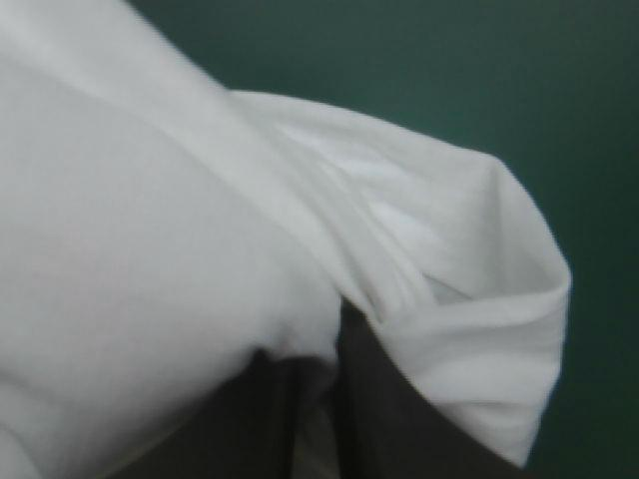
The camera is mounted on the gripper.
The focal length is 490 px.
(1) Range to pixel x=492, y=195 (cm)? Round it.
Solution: about 13 cm
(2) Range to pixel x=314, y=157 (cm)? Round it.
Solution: about 12 cm
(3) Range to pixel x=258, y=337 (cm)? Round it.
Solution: about 10 cm
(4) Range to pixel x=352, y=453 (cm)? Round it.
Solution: about 7 cm
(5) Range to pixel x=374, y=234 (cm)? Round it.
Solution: about 12 cm
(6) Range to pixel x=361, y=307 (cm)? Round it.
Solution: about 11 cm
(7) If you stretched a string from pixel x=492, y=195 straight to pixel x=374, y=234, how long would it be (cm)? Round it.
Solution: about 3 cm
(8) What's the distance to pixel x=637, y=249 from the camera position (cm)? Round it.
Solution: about 13 cm
